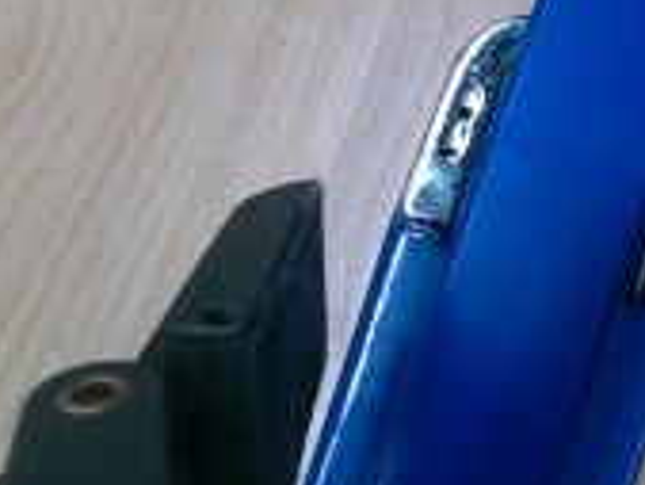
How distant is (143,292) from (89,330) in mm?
12

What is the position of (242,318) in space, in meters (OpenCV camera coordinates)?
(-0.007, 0.007, 0.076)

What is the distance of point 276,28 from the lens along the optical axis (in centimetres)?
17.8

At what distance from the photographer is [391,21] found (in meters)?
0.17

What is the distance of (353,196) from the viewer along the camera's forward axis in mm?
166

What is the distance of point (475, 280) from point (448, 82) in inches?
2.27

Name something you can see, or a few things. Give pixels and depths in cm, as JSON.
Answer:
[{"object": "stapler", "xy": [532, 315], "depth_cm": 10.5}]

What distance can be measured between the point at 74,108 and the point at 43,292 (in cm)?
3.9

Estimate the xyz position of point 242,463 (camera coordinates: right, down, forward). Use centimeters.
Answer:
(-0.7, 2.0, 7.8)

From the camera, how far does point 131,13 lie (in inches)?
7.30

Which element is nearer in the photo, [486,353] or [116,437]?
[116,437]

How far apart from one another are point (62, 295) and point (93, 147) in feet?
0.10

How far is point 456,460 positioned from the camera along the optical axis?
0.350ft

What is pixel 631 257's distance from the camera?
0.10m

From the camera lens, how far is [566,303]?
4.08 inches

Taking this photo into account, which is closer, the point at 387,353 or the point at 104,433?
the point at 104,433

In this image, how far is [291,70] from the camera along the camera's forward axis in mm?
175

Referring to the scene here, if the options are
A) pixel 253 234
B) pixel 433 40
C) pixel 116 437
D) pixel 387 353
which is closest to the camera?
pixel 116 437
